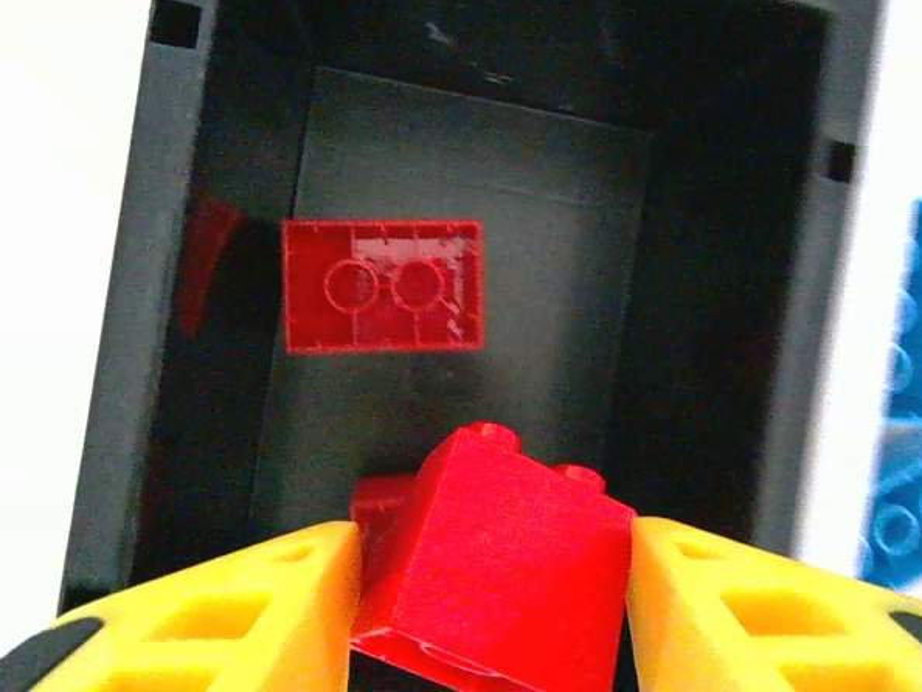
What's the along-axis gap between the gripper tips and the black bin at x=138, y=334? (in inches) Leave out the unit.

0.5

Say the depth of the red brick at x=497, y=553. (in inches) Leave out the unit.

3.2

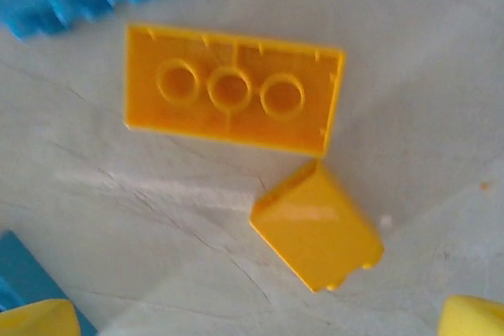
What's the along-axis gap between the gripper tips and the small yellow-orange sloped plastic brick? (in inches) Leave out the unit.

1.9

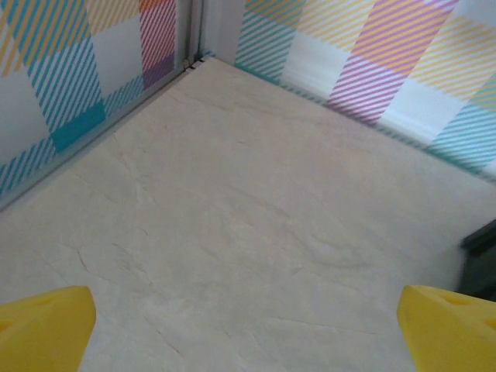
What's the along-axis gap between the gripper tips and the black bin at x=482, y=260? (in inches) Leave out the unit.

6.3

